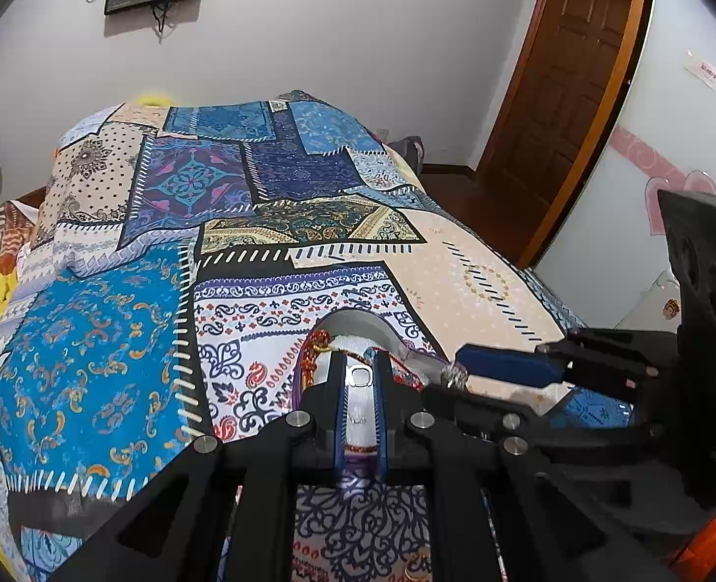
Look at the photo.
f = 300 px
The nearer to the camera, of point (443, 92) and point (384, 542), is point (384, 542).
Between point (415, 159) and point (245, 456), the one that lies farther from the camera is point (415, 159).
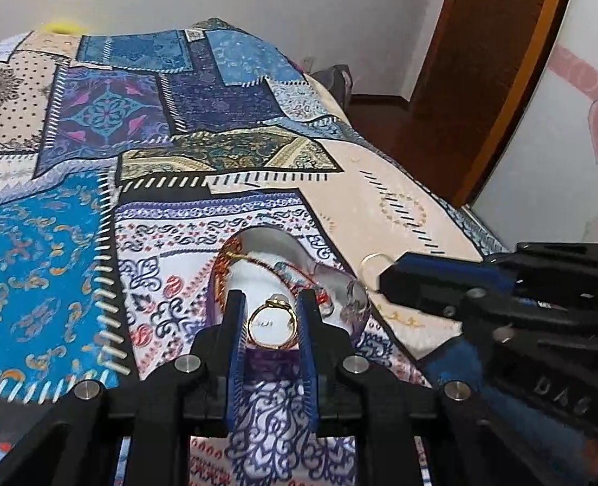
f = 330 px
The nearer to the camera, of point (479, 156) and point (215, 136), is point (215, 136).
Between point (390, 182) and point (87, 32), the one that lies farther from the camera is point (87, 32).
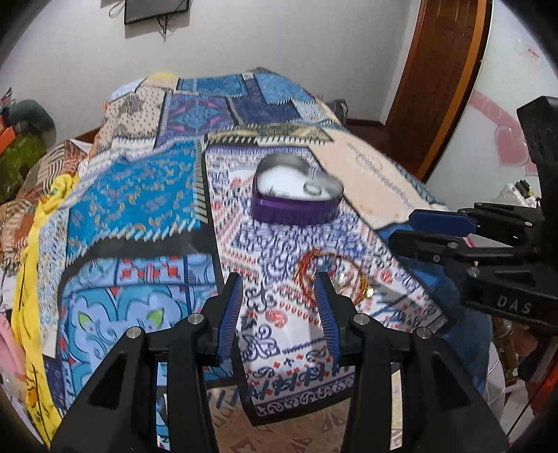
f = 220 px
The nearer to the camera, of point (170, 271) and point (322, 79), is point (170, 271).
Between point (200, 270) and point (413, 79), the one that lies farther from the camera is point (413, 79).
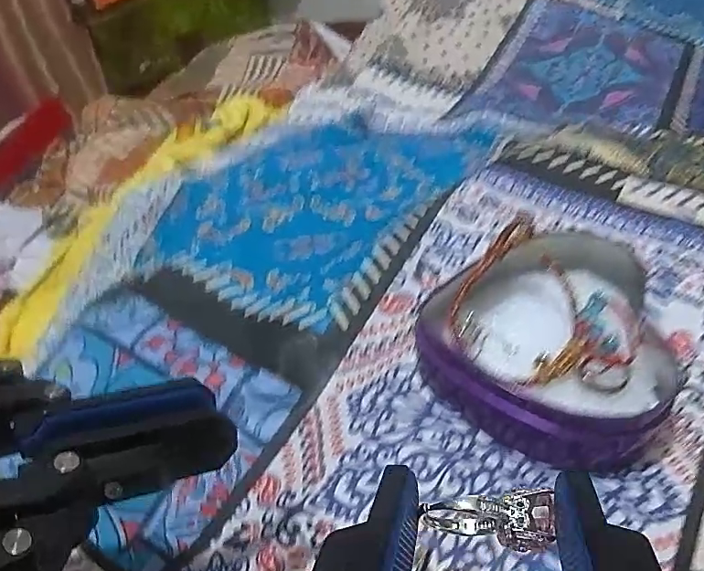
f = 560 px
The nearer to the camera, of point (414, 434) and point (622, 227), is point (414, 434).
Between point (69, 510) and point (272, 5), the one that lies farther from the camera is point (272, 5).
